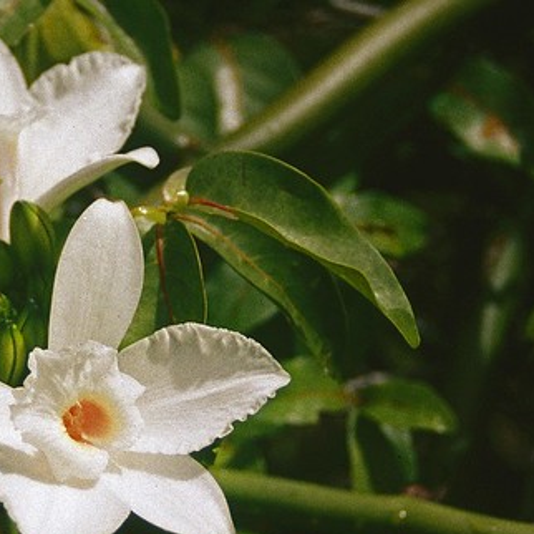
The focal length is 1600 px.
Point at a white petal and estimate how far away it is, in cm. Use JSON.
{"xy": [198, 385], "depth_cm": 31.2}
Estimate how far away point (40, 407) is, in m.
0.310
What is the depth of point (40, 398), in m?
0.311
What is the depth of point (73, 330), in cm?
31.9
